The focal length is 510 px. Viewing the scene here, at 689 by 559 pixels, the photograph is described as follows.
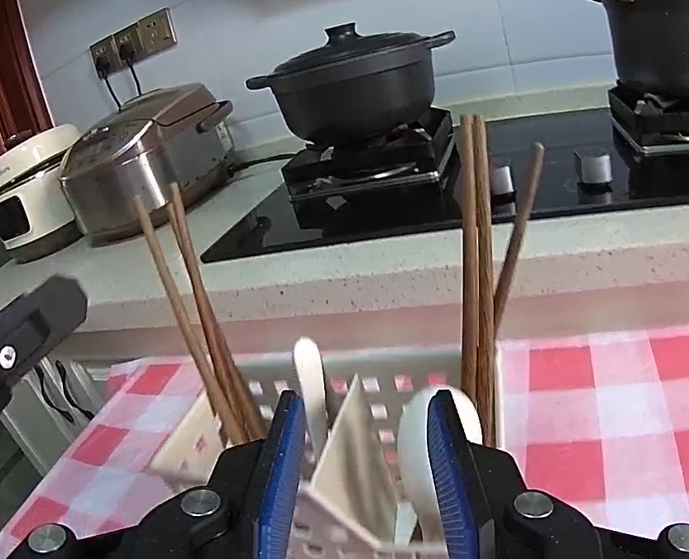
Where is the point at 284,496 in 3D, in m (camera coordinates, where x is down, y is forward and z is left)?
(0.041, 0.091, 0.012)

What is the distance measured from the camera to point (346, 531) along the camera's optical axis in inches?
7.55

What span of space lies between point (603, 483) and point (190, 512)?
308 mm

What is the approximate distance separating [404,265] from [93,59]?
1.082m

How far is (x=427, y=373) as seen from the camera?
0.239 metres

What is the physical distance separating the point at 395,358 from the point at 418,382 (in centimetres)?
1.6

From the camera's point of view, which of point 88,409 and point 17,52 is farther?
point 17,52

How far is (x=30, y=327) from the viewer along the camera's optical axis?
13.9 centimetres

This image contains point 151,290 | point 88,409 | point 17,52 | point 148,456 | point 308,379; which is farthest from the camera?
point 17,52

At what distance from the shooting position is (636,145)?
1.767 feet

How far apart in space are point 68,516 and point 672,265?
581 millimetres

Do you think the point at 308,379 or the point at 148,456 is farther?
the point at 148,456

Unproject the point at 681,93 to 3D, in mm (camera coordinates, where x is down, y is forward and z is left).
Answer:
(-228, 491, -405)

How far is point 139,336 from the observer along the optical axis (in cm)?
61.4

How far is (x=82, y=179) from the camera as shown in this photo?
76.8 cm

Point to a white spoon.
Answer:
(423, 424)

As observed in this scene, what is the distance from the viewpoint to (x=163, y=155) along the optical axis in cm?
79.2

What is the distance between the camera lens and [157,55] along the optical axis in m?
1.043
